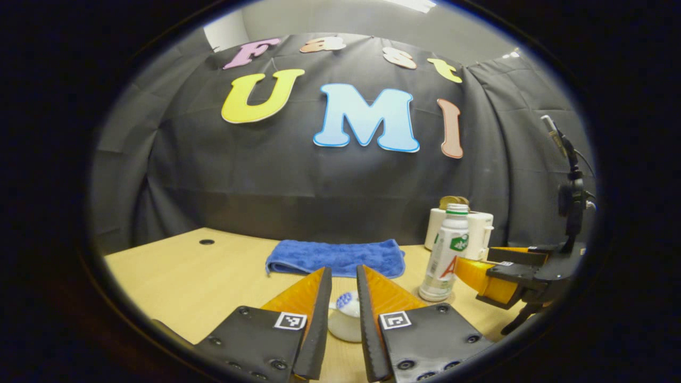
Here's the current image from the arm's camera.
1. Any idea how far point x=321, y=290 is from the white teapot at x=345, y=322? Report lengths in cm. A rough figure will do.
12 cm
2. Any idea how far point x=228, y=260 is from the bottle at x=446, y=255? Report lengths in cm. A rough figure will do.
51 cm
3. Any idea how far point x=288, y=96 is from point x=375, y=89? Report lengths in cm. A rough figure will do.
37 cm
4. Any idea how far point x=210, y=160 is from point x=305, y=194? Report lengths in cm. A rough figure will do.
43 cm
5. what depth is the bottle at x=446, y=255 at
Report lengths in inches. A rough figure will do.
9 in
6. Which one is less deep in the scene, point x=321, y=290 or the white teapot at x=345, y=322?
point x=321, y=290
